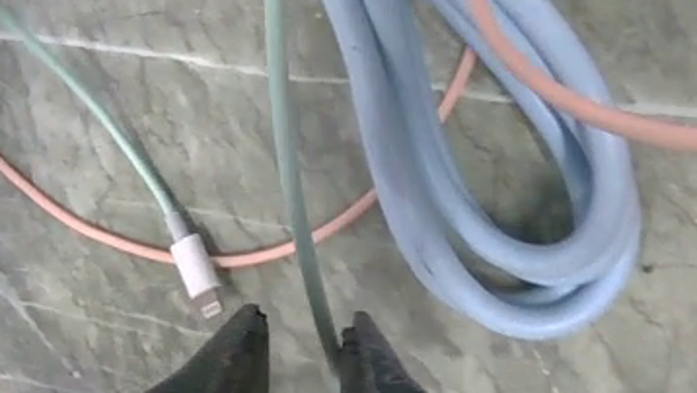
Is the surface at (345, 98) less than 10 centimeters from the camera?
A) Yes
B) No
B)
i need the depth for the surface at (553, 327)
A) 38.3 centimeters
B) 18.4 centimeters
C) 166.6 centimeters
D) 79.9 centimeters
B)
How much distance separates the camera from the surface at (682, 18)?
A) 1.7 centimeters
B) 3.7 centimeters
C) 18.1 centimeters
D) 8.2 centimeters
C)
